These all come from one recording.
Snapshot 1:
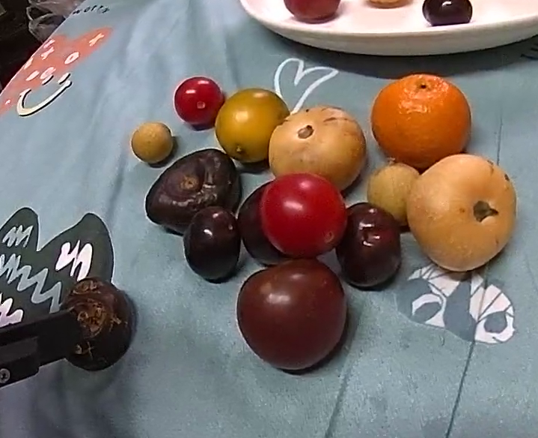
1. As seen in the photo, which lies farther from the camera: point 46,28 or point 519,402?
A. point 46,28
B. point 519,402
A
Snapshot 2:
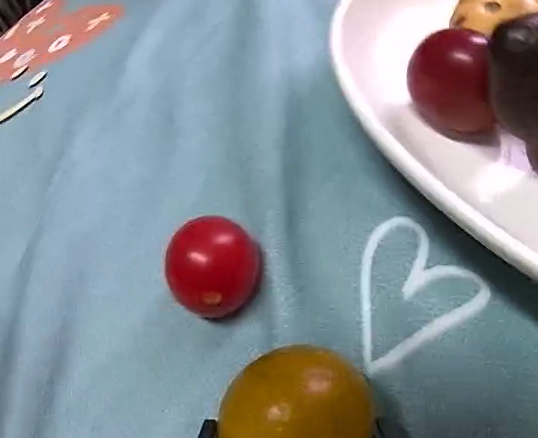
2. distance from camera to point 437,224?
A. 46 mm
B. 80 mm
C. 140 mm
C
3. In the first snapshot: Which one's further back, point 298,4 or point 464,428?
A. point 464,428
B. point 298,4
B
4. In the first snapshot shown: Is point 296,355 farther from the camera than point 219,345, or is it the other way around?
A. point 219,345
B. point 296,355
A
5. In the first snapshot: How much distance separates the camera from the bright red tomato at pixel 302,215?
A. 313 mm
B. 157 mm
B
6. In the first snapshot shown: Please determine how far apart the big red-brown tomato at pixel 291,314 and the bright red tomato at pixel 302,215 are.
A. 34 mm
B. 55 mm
A
